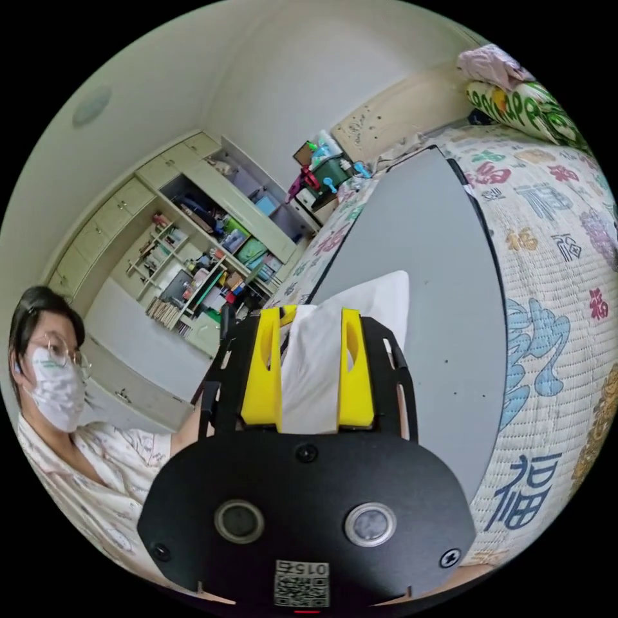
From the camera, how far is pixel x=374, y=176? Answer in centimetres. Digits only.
145
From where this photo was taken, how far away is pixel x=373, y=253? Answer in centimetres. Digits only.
58
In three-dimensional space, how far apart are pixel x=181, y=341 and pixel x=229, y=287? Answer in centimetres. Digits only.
145
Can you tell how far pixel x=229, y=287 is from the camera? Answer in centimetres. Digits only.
313
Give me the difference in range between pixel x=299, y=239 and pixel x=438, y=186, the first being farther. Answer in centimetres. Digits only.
331
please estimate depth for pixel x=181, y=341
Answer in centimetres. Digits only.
303
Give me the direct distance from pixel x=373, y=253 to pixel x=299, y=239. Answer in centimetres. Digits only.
361
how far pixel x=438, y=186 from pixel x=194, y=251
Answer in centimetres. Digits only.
390
